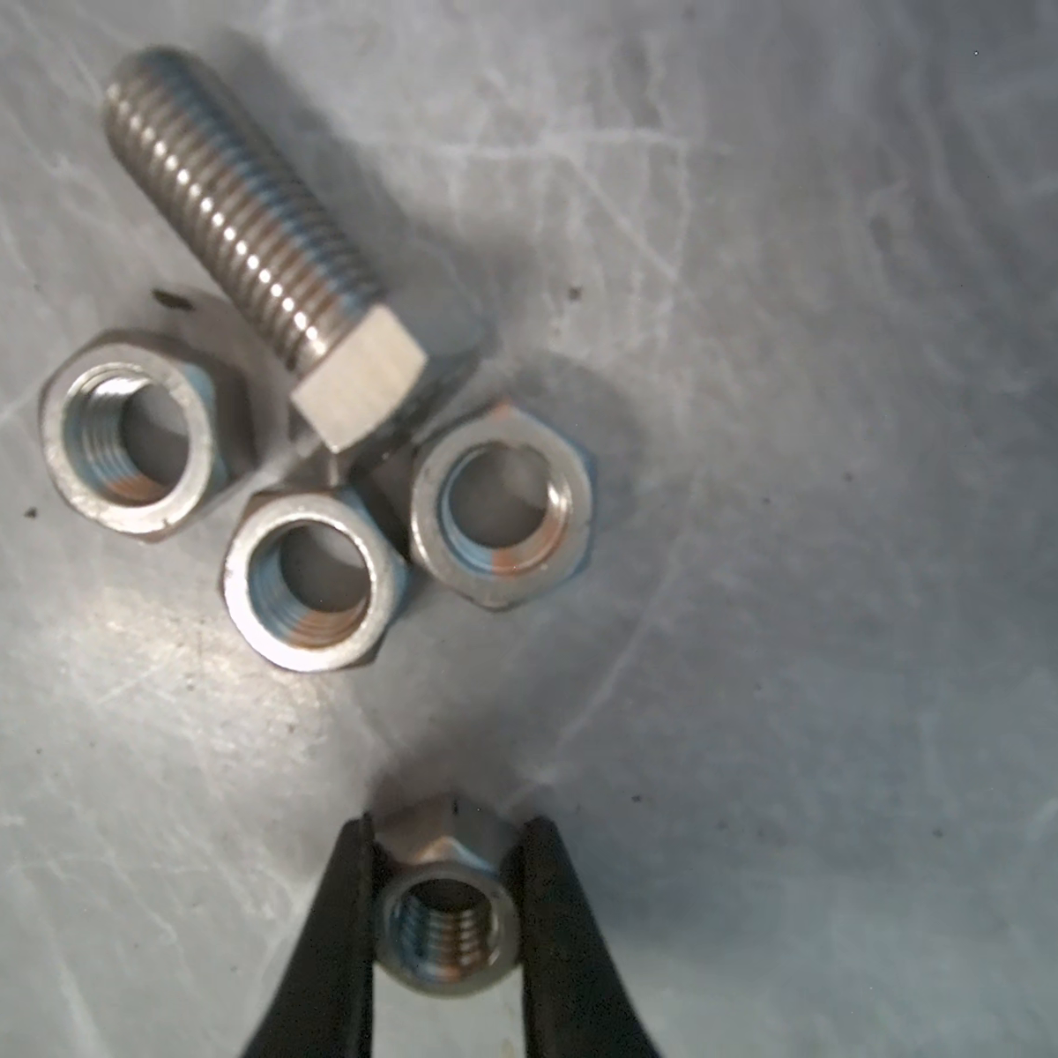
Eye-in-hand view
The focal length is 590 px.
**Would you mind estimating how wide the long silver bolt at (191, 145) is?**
15 millimeters

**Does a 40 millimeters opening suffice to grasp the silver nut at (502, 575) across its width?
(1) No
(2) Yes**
2

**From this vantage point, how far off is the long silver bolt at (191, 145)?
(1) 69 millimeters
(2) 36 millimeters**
1

